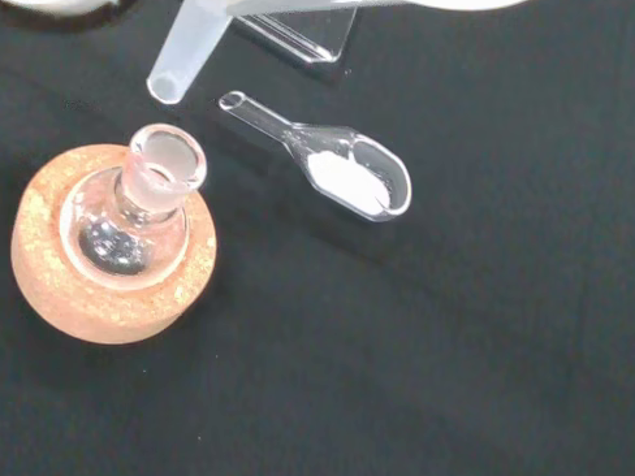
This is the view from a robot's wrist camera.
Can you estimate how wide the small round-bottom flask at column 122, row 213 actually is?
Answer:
4.5 cm
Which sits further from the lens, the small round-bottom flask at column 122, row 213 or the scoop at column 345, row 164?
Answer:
the scoop
